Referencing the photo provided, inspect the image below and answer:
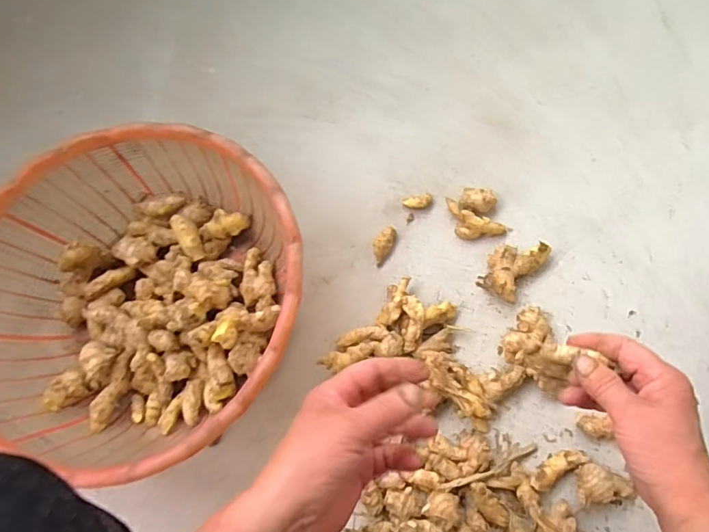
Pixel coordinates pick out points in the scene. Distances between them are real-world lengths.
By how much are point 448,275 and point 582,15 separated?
439 millimetres

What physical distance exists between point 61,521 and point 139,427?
0.263m

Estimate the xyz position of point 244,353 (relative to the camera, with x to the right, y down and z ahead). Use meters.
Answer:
(-0.119, 0.097, 0.550)

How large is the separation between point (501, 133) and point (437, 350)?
29.5cm

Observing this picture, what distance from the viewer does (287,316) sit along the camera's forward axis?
0.469 m

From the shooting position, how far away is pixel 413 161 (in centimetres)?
62.4

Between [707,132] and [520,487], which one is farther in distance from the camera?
[707,132]

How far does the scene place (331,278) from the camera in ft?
1.944

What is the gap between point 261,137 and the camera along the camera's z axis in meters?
0.654

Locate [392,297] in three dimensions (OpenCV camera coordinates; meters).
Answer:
(0.046, 0.036, 0.556)

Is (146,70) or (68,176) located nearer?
(68,176)

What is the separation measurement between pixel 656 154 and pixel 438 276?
319 mm

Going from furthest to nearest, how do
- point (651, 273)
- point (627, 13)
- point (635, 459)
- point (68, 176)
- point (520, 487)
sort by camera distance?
point (627, 13), point (68, 176), point (651, 273), point (520, 487), point (635, 459)

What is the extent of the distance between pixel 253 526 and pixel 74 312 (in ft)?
1.512

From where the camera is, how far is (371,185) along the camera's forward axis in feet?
2.044

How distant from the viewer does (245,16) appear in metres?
0.748

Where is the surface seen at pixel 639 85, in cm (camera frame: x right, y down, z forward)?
(38.4, -24.3, 60.6)

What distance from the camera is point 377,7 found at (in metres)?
0.708

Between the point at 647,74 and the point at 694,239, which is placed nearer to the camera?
the point at 694,239

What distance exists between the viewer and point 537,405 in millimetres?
512

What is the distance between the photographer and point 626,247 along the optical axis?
21.47 inches

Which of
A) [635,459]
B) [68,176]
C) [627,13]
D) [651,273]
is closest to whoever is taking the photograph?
[635,459]

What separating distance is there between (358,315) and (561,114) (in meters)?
0.375
